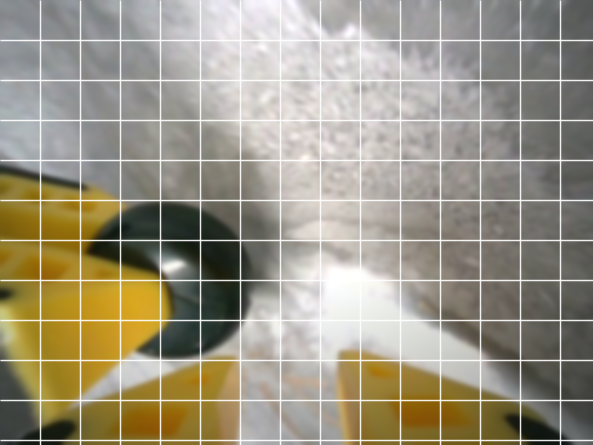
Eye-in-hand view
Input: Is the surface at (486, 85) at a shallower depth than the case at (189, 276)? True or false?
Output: true
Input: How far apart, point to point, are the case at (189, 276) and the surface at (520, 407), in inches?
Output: 3.1 inches
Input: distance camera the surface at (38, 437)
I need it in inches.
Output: 2.4 inches
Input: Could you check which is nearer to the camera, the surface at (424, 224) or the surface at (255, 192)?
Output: the surface at (424, 224)
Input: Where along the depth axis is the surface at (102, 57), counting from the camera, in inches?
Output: 6.4 inches
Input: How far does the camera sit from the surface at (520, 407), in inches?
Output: 2.6 inches
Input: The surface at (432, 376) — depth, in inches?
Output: 3.0 inches
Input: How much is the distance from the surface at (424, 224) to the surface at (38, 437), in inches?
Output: 3.2 inches
